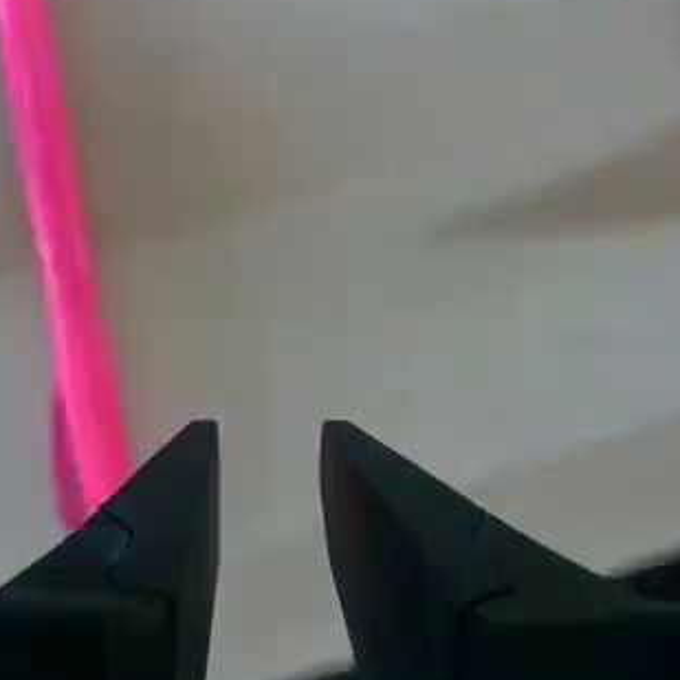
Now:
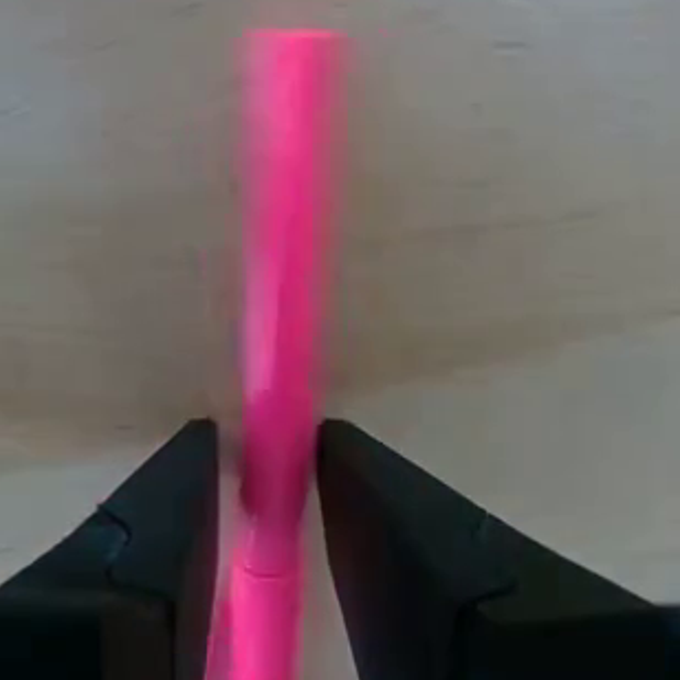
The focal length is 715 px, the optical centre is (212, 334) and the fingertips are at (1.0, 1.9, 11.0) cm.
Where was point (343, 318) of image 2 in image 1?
[99, 183]
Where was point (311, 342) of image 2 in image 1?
[77, 201]
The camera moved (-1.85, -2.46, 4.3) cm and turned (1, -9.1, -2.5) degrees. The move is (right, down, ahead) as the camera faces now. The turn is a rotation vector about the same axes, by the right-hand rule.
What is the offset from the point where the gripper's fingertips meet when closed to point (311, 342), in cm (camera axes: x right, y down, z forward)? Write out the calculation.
Match in image 1: (77, 201)
Lens distortion: small
With the camera's turn undone = (77, 201) rotated by (-1, 9.1, 2.5) degrees = (198, 213)
Parallax in y = 213 - 342 = -129 px
Pixels from centre = 213 - 334 = -121 px
Depth = (focal length * move down - pixels from centre * move ahead) / parallax = (715 * (-2.46) - (-121) * 4.3) / (-129) = (-1758.9 - (-520.3)) / (-129) = -1238.6 / (-129) = 9.6 cm
Right of the camera = (x - centre x) * depth / focal length = (311 - 212) * 9.6 / 715 = 1.3 cm
Down from the camera = (y - centre y) * depth / focal length = (342 - 334) * 9.6 / 715 = 0.1 cm
From the fingertips = (right, down, depth) - fingertips = (1.3, 0.1, 9.6) - (1.0, 1.9, 11.0) = (0.3, -1.8, -1.4) cm
Would closing now pinch that exact spot? no
